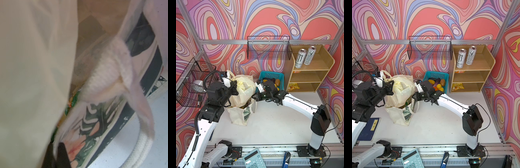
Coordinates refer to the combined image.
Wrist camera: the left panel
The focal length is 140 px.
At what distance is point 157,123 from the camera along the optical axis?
0.278m

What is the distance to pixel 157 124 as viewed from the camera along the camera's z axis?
278 mm

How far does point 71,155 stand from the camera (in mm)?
125

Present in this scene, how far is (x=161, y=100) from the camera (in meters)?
0.284

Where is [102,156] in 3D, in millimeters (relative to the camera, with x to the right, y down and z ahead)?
(33, 137, 300)

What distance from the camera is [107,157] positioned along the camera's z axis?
0.973 ft

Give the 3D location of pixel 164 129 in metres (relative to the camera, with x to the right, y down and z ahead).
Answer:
(0.133, 0.072, 0.271)

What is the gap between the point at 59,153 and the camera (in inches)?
3.22

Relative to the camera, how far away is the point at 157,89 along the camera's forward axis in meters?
0.289

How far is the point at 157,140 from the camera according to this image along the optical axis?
272 millimetres

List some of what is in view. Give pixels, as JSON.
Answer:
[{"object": "snack packet", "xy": [70, 103]}]
